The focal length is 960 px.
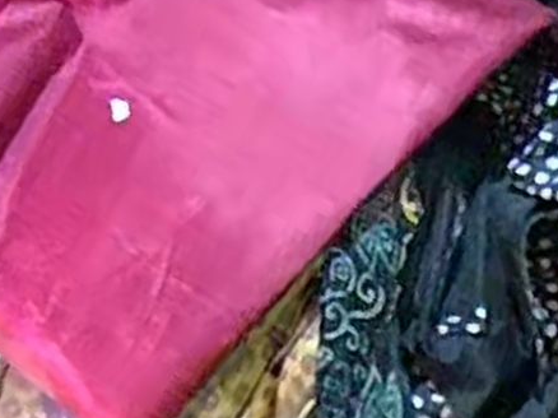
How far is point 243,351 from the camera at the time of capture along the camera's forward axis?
0.651 m

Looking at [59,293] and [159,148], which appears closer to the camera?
[59,293]

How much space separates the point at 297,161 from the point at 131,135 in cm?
13.3

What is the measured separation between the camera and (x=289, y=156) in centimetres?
72.3

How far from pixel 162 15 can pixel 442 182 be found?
27.5 cm

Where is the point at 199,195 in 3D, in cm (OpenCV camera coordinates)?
(-6.0, -1.0, 71.5)

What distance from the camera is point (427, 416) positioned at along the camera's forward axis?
2.263ft

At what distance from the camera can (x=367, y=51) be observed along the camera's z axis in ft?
2.519

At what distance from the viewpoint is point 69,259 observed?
2.235 feet

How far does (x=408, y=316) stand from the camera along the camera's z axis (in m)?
0.725

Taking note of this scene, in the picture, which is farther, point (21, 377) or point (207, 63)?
point (207, 63)

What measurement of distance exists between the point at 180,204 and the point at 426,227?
0.193 m

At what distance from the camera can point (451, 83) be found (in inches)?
29.29

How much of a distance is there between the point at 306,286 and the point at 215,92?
182 mm

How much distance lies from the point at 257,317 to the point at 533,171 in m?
0.257

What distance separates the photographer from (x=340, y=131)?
72.4 centimetres

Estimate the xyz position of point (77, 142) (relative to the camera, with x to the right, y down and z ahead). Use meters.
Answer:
(-0.158, -0.052, 0.742)

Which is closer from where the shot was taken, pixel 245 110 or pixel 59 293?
pixel 59 293

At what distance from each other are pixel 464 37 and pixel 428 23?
32mm

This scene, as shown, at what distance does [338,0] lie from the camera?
31.96 inches

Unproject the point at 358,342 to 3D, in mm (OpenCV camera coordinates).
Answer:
(55, 93, 676)
